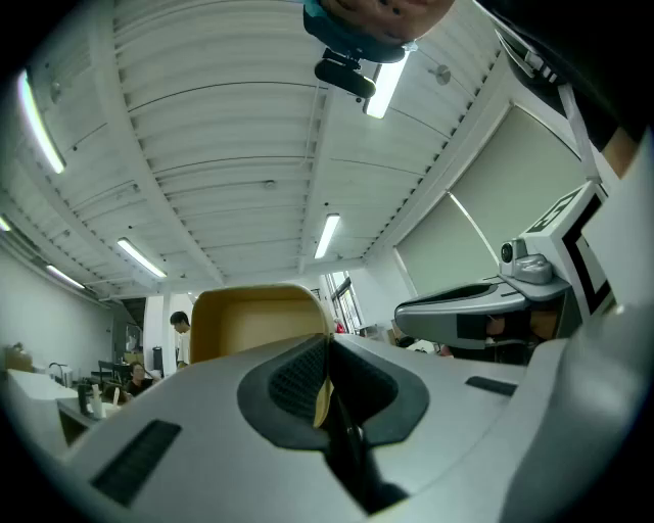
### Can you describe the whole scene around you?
I'm in a bright indoor room with a white beamed ceiling and long strip lights. A tan container is at my dark gripper fingers, with pale grey surfaces around it. A few people are in view, and a grey and white device with a black-and-white marker panel is on the right.

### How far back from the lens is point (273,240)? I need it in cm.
291 cm

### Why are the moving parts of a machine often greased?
Grease reduces friction and wear between parts that rub together.

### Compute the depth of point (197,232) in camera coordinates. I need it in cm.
210 cm

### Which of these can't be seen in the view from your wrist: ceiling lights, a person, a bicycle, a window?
Bicycle

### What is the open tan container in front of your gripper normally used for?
It is normally used for holding or storing things.

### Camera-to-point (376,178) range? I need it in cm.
224 cm

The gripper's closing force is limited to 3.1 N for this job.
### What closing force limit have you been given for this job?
My closing force limit for this job is 3.1 N.

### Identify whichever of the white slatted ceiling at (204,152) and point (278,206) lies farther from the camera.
point (278,206)

